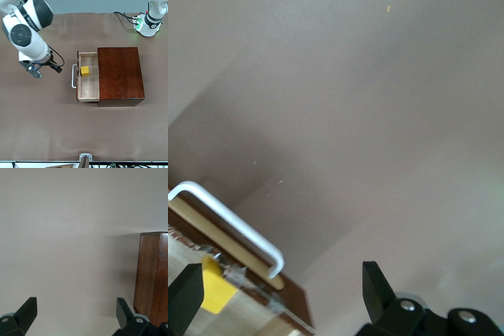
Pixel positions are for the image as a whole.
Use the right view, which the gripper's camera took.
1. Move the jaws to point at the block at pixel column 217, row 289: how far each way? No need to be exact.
85 mm to the left, 97 mm down
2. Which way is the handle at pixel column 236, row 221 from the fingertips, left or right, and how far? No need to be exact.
65 mm to the left
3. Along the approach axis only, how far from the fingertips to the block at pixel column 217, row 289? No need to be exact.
140 mm
